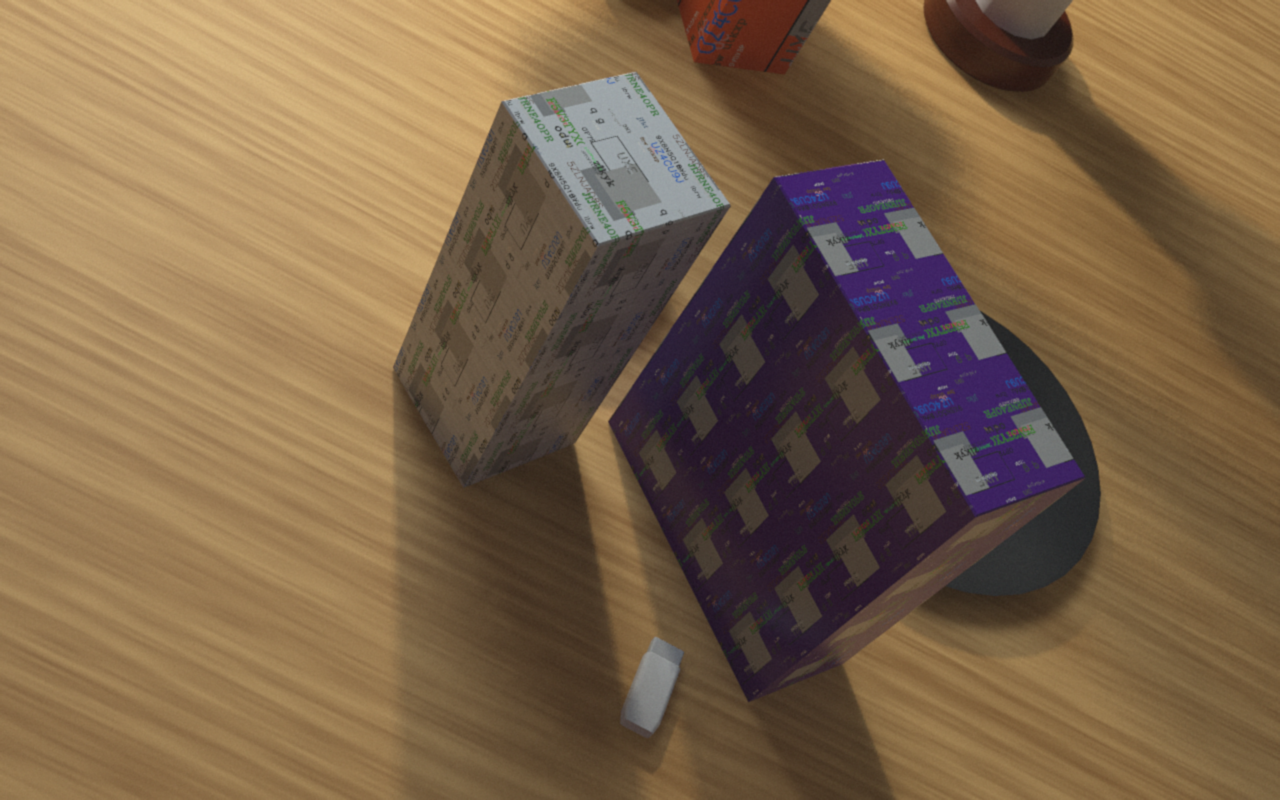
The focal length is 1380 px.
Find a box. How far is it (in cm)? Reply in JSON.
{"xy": [553, 271], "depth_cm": 56.6}
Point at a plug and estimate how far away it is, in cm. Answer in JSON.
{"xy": [651, 688], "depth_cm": 66.4}
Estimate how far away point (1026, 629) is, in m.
0.780
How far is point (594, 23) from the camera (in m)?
0.916
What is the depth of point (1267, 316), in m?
1.018
